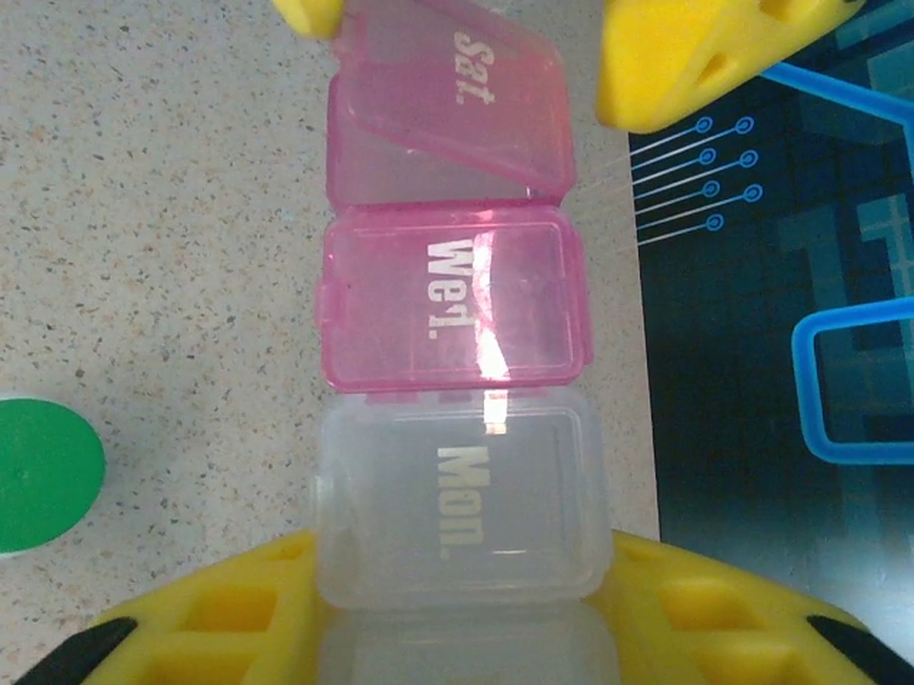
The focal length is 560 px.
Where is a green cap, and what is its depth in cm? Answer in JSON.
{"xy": [52, 453], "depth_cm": 15.1}
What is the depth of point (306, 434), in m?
0.32
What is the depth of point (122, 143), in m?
0.27
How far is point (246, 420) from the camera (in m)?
0.30
